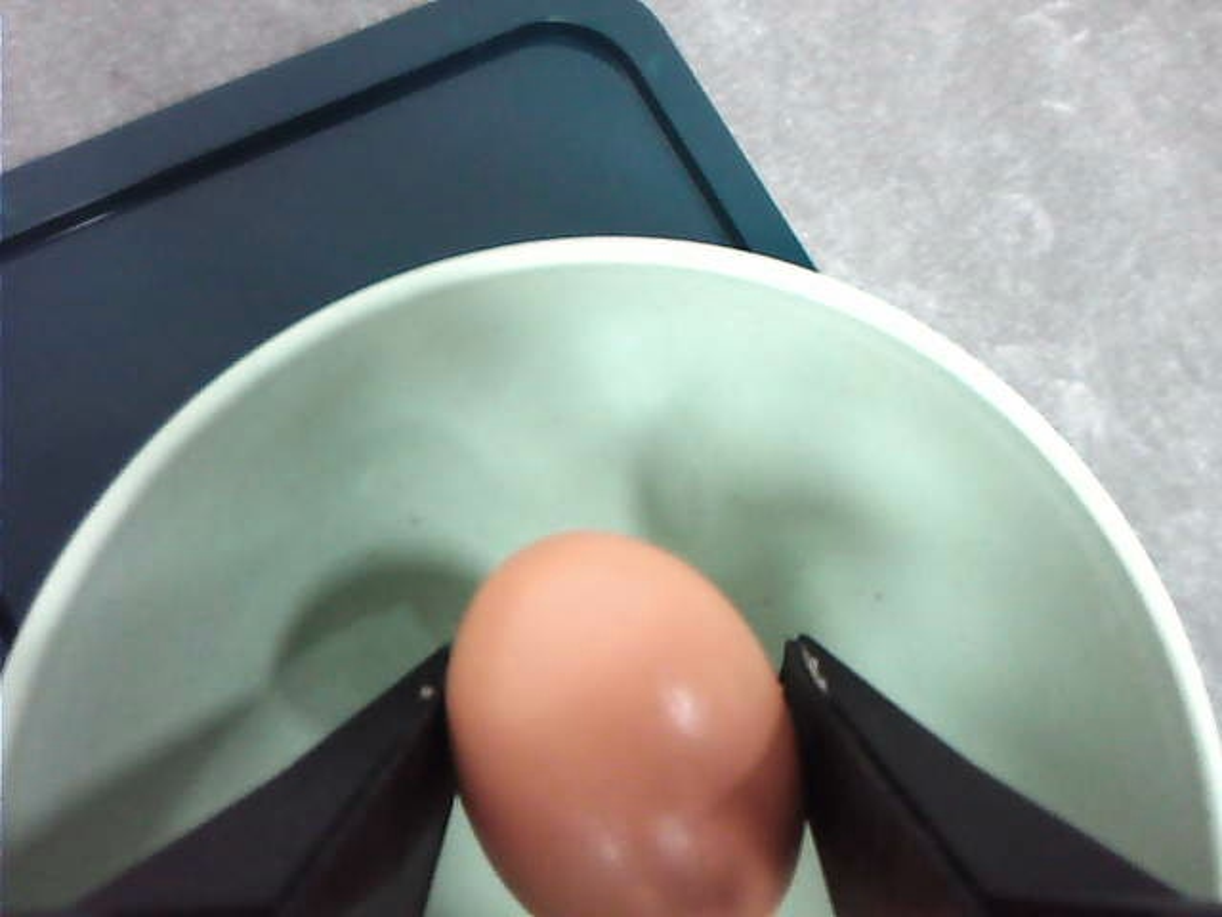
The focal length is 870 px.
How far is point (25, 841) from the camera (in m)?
0.092
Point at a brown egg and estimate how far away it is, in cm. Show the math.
Location: (621, 730)
Opposite edges: (451, 725), (789, 725)
Apparent span = 789 - 451 = 338 px
Real span ≈ 4.2 cm
Depth = focal length * real span / apparent span = 870 * 4.2 / 338 = 10.8 cm
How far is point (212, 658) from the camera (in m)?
0.119
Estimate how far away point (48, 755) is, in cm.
9.5
